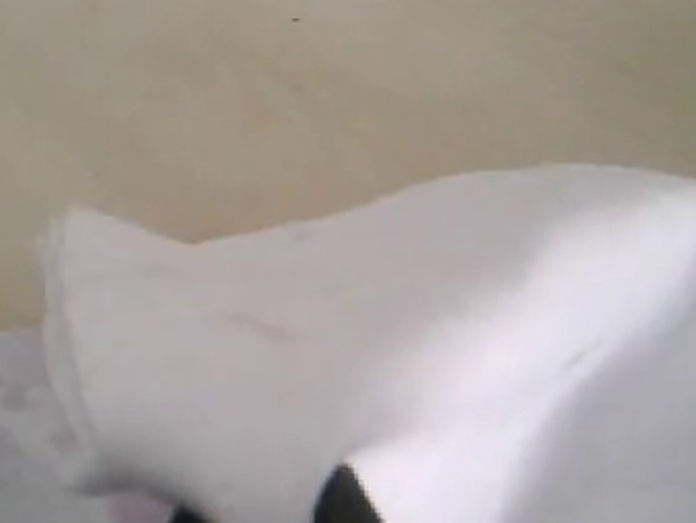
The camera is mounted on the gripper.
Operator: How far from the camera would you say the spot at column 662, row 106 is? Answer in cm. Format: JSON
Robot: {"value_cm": 29.5}
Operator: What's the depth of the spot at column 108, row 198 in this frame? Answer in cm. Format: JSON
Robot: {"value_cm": 31.7}
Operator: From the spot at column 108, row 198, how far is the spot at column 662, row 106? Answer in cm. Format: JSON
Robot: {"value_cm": 16.7}
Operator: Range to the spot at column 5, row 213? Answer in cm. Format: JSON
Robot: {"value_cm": 32.2}
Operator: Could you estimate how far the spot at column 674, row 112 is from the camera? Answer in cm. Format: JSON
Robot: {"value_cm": 29.3}
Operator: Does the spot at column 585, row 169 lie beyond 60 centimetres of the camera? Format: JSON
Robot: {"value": false}
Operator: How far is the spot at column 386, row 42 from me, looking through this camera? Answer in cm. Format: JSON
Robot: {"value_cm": 32.0}
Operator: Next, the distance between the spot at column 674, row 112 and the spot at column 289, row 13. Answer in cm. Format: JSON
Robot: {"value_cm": 12.3}
